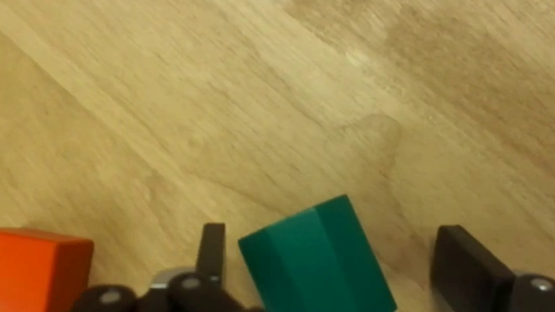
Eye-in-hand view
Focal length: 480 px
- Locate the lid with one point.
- No lid in view, so I can't say.
- Find the orange block. Give the pixel, then the depth in metres.
- (21, 282), 0.151 meters
- Identify the one closer to the camera: the spot at pixel (58, 168) or the green block.
- The green block is nearer the lens.
